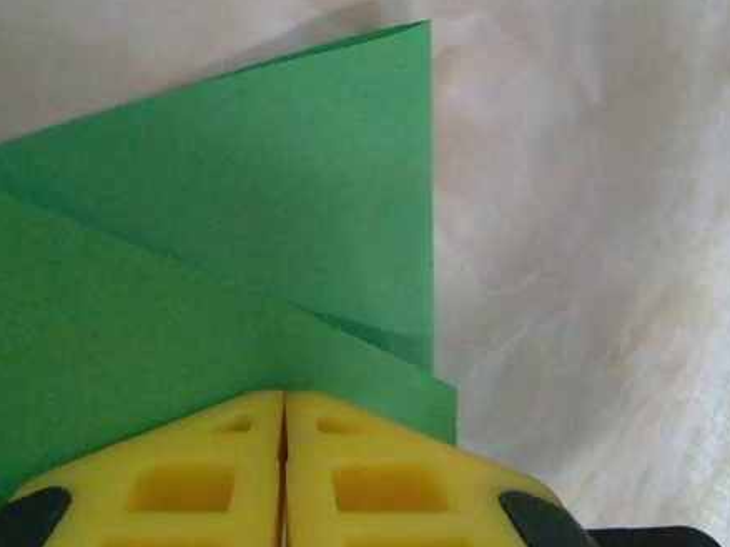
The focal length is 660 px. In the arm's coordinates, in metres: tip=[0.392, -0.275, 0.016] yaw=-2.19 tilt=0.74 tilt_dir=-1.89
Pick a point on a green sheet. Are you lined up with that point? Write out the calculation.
Green sheet: pixel (278, 177)
Spot straight below the gripper: (275, 417)
Error right in the image: about -0.003 m
Error up in the image: about 0.036 m
Image right, in the arm's axes = (cos(yaw), sin(yaw)) = (cos(-2.19), sin(-2.19)) = (-0.580, -0.814)
Image up, in the arm's axes = (-sin(yaw), cos(yaw)) = (0.814, -0.580)
Move = error right * image right + error up * image up = -0.003 * (-0.580, -0.814) + 0.036 * (0.814, -0.580) = (0.031, -0.018) m
Goal = tip + move = (0.392, -0.275) + (0.031, -0.018) = (0.423, -0.293) m
Distance to move = sqrt(0.031^2 + (-0.018)^2) = 0.036 m
Lined up (within 0.02 m)? 0.036 >= 0.02, so no
